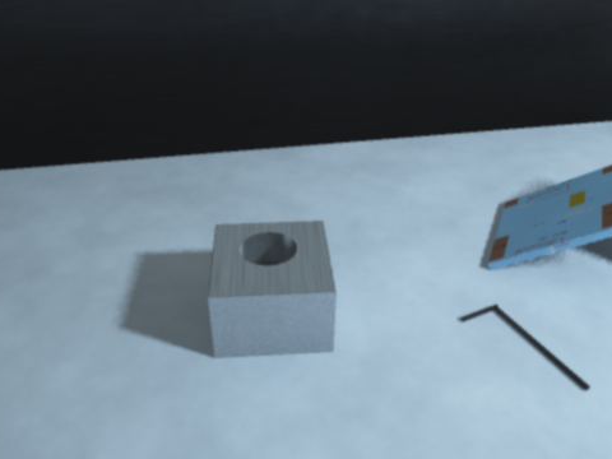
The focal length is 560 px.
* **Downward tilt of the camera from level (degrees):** 34°
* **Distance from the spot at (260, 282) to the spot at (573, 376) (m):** 0.18 metres
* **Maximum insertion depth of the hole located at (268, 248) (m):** 0.02 metres
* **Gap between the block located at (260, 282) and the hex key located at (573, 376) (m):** 0.08 metres
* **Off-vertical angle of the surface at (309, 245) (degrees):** 90°
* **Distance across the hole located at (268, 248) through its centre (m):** 0.03 metres
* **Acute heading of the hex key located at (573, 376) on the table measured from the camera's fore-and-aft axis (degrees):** 27°
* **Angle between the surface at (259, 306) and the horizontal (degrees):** 90°
